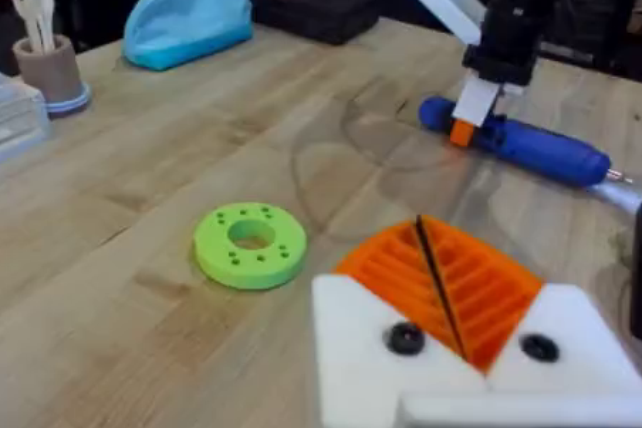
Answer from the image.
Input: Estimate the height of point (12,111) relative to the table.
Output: 35 millimeters.
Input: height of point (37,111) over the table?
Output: 32 millimeters.
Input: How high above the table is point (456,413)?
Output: 222 millimeters.
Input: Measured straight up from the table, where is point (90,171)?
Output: 0 millimeters.
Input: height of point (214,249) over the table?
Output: 19 millimeters.
